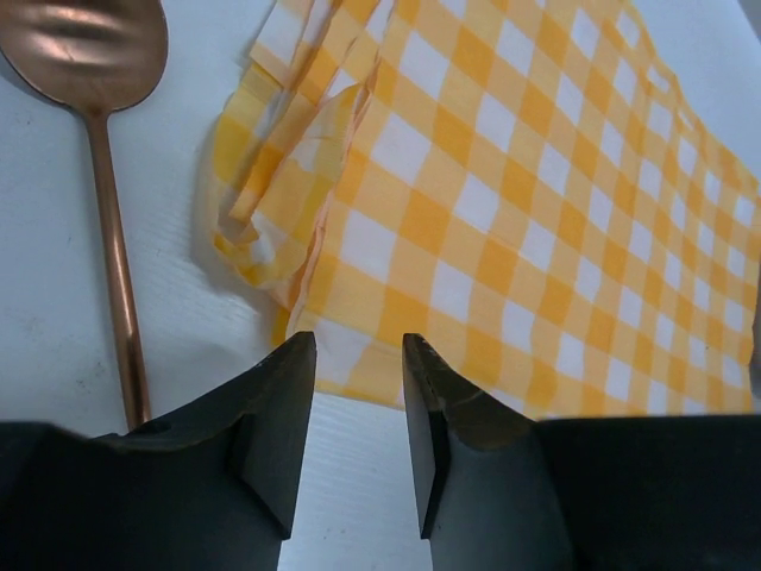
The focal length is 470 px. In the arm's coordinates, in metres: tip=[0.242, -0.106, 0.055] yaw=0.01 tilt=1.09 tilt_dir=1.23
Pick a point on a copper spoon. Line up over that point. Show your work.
Copper spoon: pixel (113, 238)
Going straight down, the gripper lands at: (301, 341)
Error right in the picture: about -0.070 m
Error up in the picture: about 0.035 m
Picture right, in the arm's axes = (cos(yaw), sin(yaw)) = (cos(0.01), sin(0.01)) = (1.000, 0.010)
Picture up, in the arm's axes = (-sin(yaw), cos(yaw)) = (-0.010, 1.000)
Move = error right * picture right + error up * picture up = -0.070 * (1.000, 0.010) + 0.035 * (-0.010, 1.000) = (-0.070, 0.034) m
Target = tip + move = (0.242, -0.106) + (-0.070, 0.034) = (0.172, -0.072) m
Length of the move = sqrt((-0.070)^2 + 0.034^2) = 0.078 m
Lined up before moving (within 0.02 m)? 0.078 >= 0.02, so no
